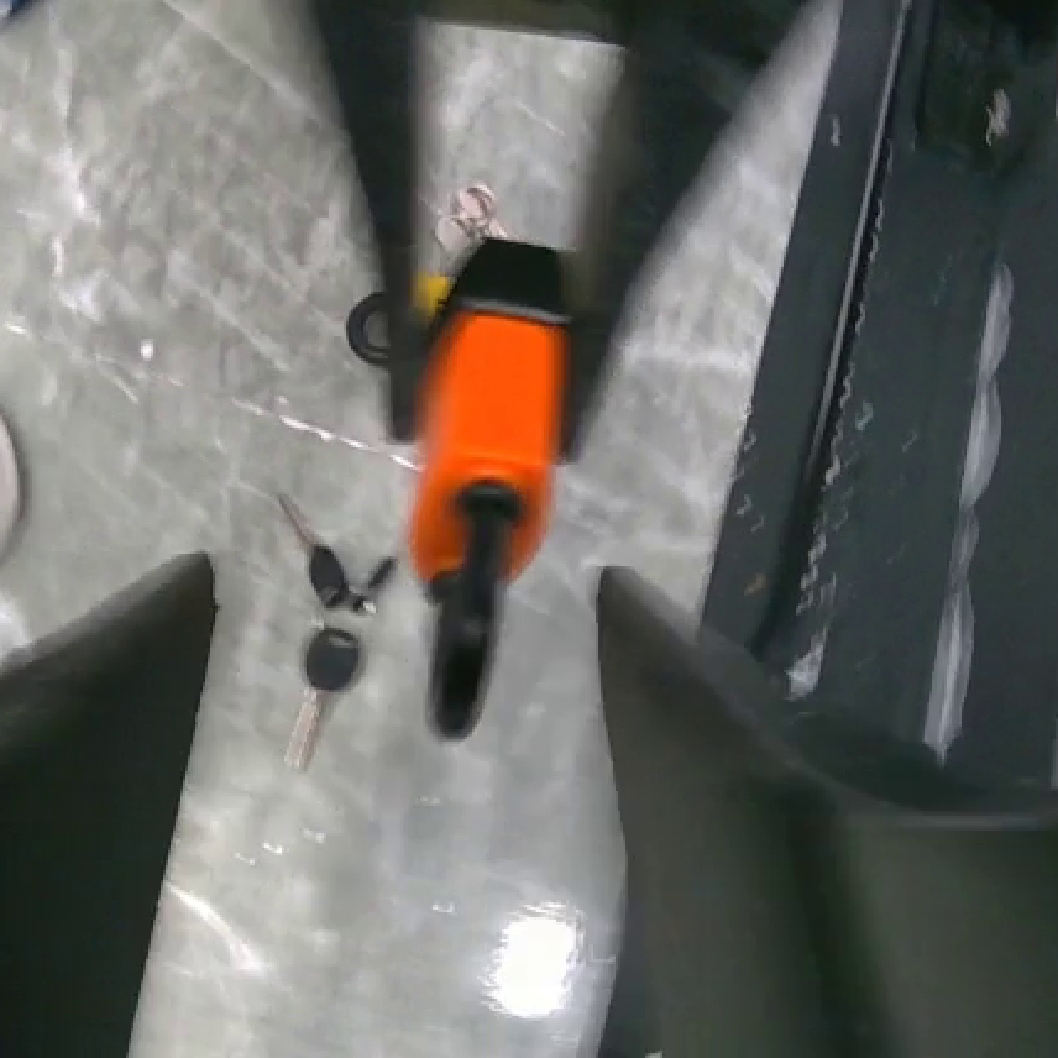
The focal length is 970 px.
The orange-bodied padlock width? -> It measures about 1.9 cm.
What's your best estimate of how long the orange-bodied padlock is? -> I'd say 7.5 cm.
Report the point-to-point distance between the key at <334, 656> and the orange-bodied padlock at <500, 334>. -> About 24.7 cm apart.
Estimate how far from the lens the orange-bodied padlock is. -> The orange-bodied padlock sits about 14.5 cm away.
